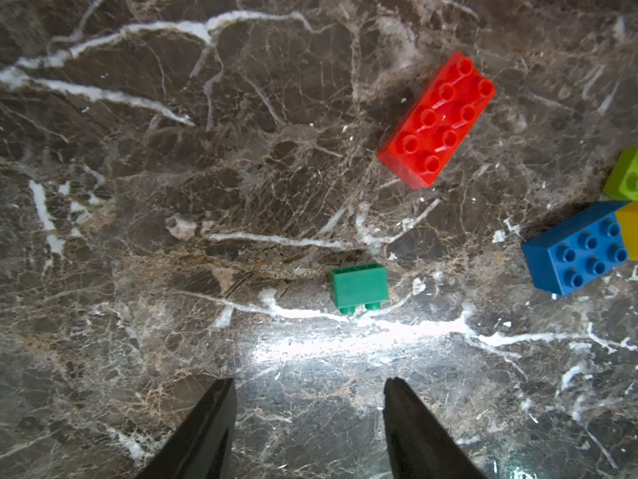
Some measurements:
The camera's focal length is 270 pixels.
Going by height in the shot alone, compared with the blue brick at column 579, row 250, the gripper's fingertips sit lower.
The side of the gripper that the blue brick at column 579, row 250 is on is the right.
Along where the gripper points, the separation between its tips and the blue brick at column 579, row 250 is 8 cm.
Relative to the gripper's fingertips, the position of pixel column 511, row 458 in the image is lower.
